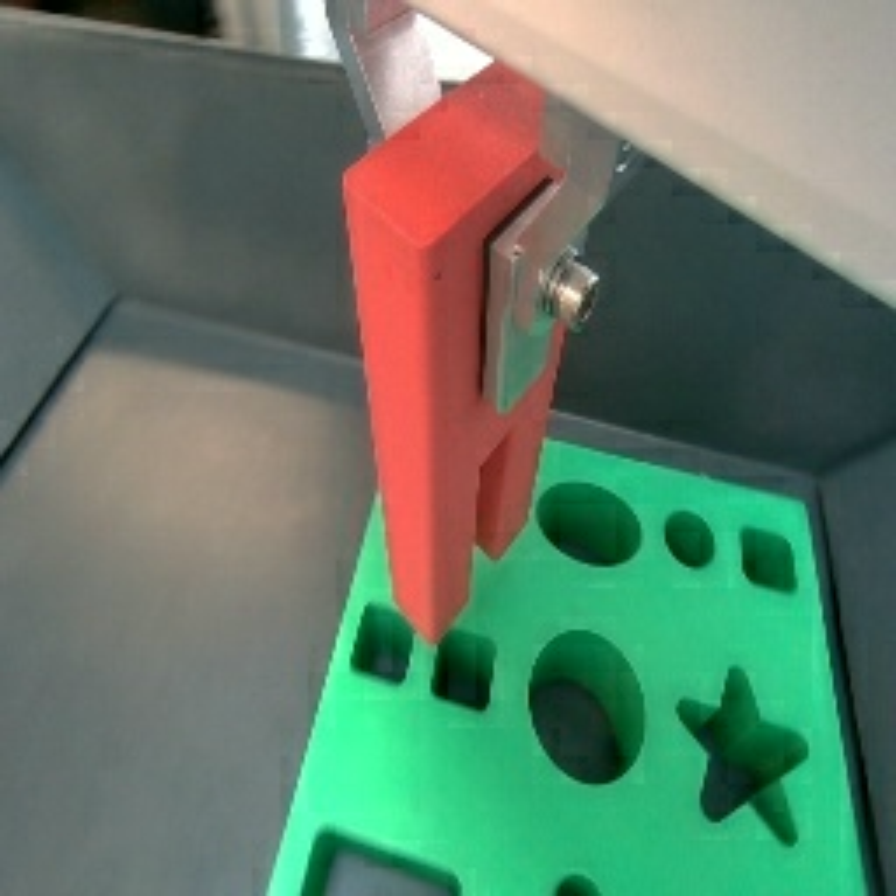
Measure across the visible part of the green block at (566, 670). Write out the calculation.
Physical size ≈ 23.8 cm
Endpoints: (330, 670), (831, 670)
Size in the image = 831 − 330 = 501 px
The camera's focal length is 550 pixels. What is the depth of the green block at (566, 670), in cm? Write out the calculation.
Depth = focal length × physical size / size in the image = 550 × 23.8 / 501 = 26.1 cm
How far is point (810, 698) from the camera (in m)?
0.25
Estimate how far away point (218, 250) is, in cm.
39.3
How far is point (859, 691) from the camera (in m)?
0.29
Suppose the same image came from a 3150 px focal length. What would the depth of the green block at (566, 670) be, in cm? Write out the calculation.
Depth = focal length × physical size / size in the image = 3150 × 23.8 / 501 = 149.6 cm
